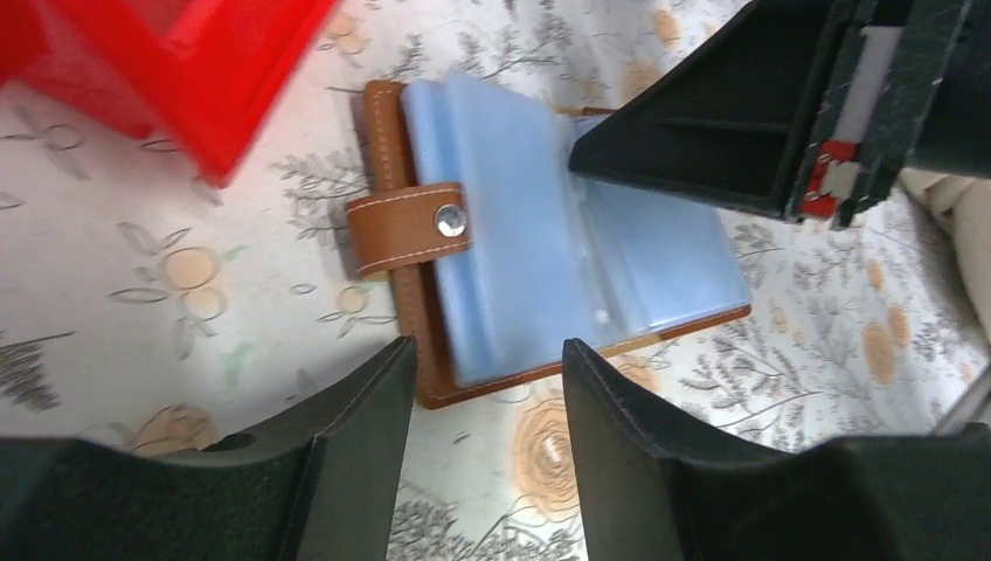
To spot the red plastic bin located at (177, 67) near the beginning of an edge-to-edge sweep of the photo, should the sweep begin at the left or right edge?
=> left
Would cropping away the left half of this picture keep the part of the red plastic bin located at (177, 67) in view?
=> no
